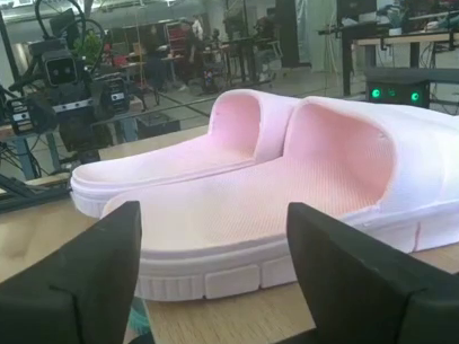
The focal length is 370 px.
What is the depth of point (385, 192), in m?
0.173
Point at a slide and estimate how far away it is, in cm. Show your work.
Pixel: (241, 142)
Edge pixels: (71, 184), (291, 111)
Apparent span = √((291 − 71)² + (184 − 111)²) = 232 px
True span ≈ 15.7 cm
Depth = focal length × true span ÷ apparent span = 370 × 15.7 ÷ 232 = 25.0 cm
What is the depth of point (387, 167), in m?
0.179
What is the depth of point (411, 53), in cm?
244.1
